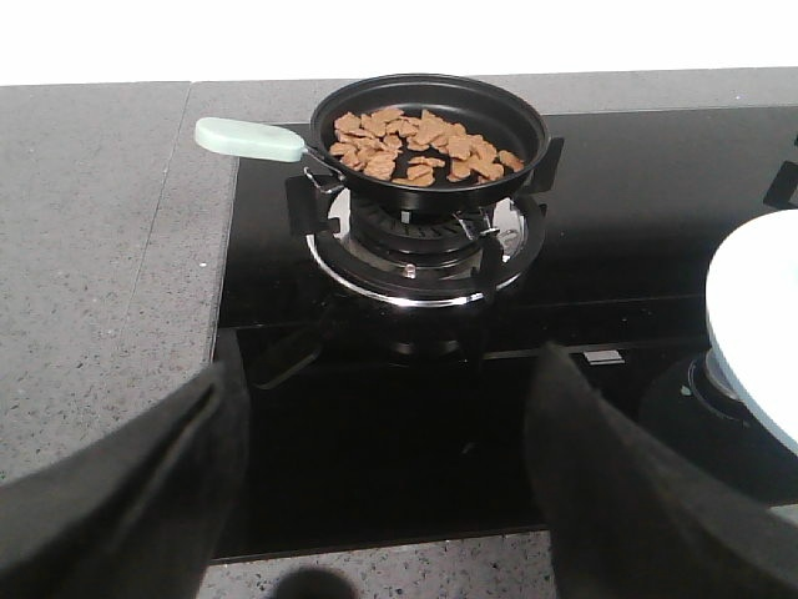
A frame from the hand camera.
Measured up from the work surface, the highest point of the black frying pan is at 4.9 inches.
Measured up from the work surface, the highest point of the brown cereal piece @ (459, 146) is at 3.1 inches.
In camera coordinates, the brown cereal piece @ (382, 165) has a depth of 16.1 inches.
